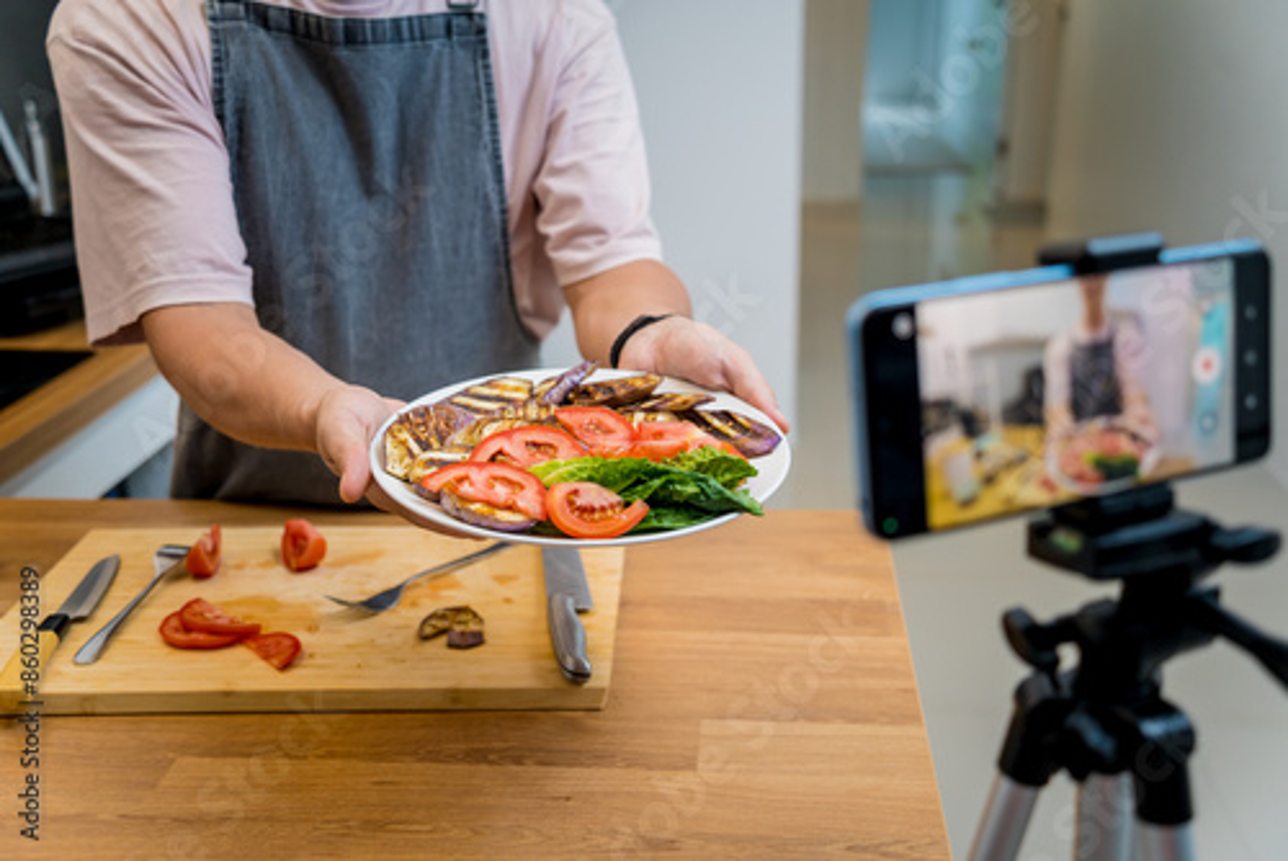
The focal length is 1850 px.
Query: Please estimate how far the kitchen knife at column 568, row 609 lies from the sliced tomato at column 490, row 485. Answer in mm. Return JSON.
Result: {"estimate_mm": 143}
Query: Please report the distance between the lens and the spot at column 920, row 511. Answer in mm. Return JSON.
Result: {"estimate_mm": 800}
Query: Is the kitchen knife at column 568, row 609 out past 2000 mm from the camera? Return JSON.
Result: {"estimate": false}
